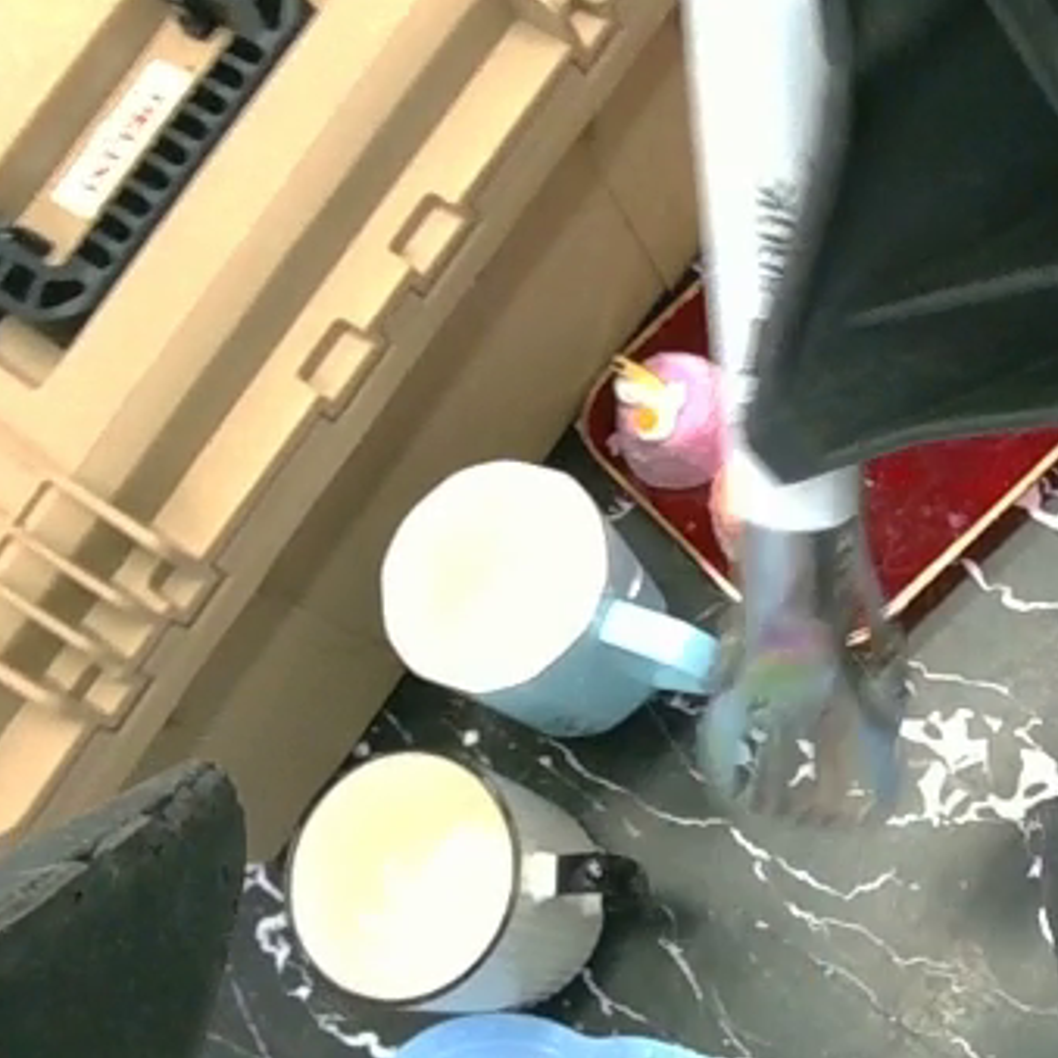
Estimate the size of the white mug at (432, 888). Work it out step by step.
True span ~ 11.4 cm
Endpoints: (301, 832), (588, 955)
Span in the image = sqrt((588 - 301)**2 + (955 - 832)**2) = 312 px
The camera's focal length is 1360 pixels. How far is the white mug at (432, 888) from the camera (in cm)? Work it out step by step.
Distance = focal length * true span / span in the image = 1360 * 11.4 / 312 = 49.7 cm
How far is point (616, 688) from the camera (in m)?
0.494
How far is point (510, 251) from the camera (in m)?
0.483
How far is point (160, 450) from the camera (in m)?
0.400
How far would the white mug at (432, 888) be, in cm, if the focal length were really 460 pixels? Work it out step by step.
Distance = focal length * true span / span in the image = 460 * 11.4 / 312 = 16.8 cm
